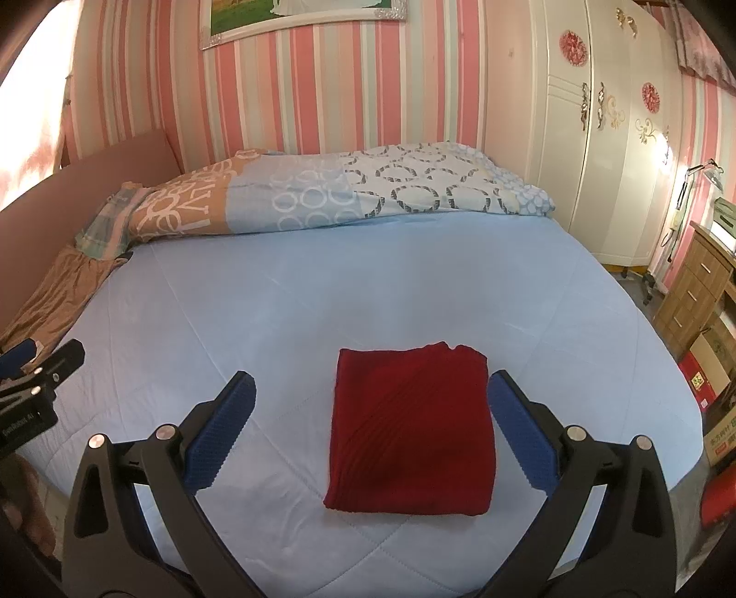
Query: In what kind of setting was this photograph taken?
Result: The photograph was taken in a bedroom with striped wallpaper.
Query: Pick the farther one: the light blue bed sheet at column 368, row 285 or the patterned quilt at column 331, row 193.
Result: The patterned quilt is more distant.
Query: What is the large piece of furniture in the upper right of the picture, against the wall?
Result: It is a white wardrobe with decorative handles and red ornaments on its doors.
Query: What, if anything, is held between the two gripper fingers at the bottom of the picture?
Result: Nothing is being held.
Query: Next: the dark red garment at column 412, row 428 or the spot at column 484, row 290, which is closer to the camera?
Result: The dark red garment at column 412, row 428 is closest.
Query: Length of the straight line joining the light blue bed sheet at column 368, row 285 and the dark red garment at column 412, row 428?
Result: Just about 411 millimeters.
